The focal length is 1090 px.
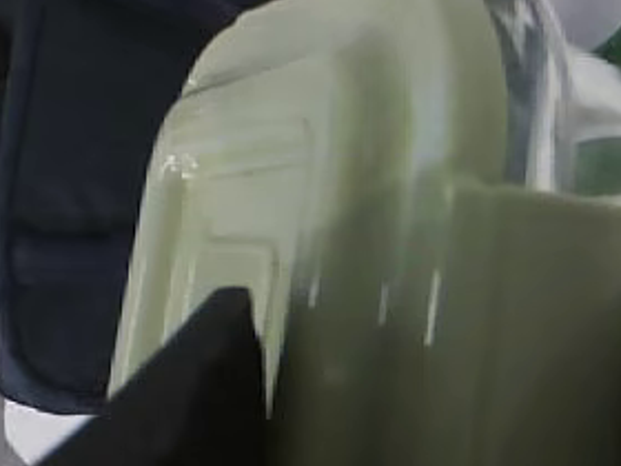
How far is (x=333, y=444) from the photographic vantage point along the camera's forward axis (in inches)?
4.45

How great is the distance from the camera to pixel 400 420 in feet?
0.354

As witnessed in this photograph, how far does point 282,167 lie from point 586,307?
1.80 inches

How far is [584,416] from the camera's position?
0.350ft

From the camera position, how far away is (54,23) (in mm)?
417

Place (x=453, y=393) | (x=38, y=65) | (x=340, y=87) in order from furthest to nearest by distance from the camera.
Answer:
(x=38, y=65) → (x=340, y=87) → (x=453, y=393)

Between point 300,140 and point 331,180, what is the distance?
0.50 inches

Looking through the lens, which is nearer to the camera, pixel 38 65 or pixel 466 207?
pixel 466 207

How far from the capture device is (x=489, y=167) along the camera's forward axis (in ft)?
0.357

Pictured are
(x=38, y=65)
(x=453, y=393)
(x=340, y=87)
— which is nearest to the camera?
(x=453, y=393)

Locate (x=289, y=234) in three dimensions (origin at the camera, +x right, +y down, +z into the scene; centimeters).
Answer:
(-0.2, 0.0, 13.1)

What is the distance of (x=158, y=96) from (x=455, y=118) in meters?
0.333

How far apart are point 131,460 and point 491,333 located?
3.5cm

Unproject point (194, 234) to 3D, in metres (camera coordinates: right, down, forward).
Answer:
(-0.017, 0.000, 0.164)

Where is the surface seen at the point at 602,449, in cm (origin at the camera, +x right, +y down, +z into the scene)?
(2.9, 2.2, 10.8)

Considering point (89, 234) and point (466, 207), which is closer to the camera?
point (466, 207)

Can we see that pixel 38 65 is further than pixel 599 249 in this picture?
Yes

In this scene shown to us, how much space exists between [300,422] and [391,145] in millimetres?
30

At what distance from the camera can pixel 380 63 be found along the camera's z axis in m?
0.121

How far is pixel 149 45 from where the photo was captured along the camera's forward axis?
43.1cm

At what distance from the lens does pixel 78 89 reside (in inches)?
16.61

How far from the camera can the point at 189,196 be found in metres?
0.168

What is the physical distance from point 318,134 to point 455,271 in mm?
30
